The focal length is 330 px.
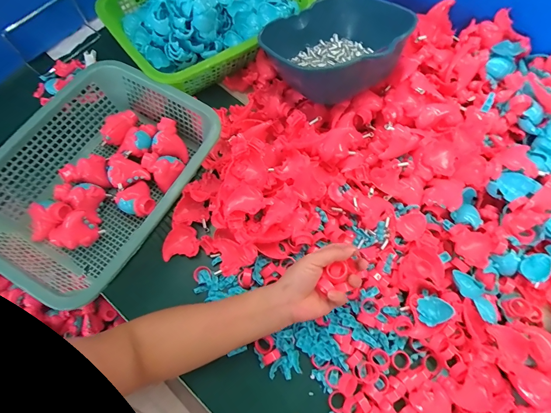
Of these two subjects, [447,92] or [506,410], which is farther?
[447,92]

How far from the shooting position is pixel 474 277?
487 mm

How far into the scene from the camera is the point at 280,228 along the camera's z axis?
19.69 inches

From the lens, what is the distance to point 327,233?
51.3cm

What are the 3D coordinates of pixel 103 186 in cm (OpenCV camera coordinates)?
(-28.5, -3.4, 54.7)

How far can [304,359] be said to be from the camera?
1.526ft

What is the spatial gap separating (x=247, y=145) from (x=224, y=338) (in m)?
0.279

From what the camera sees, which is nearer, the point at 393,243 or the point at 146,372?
the point at 146,372

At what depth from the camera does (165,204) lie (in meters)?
0.467

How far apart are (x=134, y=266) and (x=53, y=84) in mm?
387

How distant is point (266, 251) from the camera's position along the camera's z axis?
1.638ft

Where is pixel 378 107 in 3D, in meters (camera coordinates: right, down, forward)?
(0.169, -0.163, 0.543)

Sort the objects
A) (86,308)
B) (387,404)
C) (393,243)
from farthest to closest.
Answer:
(86,308) → (393,243) → (387,404)

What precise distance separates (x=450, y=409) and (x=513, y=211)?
0.281 metres

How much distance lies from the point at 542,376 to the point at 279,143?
484mm

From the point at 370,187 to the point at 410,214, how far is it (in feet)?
0.235

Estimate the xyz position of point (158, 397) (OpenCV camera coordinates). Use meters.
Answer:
(-0.176, 0.289, 0.499)

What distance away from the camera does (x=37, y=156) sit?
523mm

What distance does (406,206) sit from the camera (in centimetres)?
51.5

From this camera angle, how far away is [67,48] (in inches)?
26.60

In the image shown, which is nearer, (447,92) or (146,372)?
(146,372)

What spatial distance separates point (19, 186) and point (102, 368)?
326 millimetres

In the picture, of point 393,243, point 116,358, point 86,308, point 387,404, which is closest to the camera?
point 116,358
